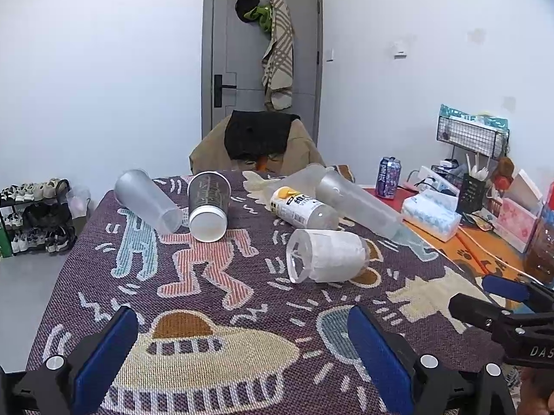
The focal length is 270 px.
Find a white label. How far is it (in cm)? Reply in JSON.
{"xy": [295, 207], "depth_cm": 46.0}
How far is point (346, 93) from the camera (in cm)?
145.2
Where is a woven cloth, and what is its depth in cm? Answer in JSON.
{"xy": [242, 393], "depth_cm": 21.2}
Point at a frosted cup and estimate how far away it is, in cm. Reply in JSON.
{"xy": [137, 192], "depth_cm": 46.9}
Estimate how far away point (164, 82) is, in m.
1.508
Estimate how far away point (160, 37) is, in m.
1.334
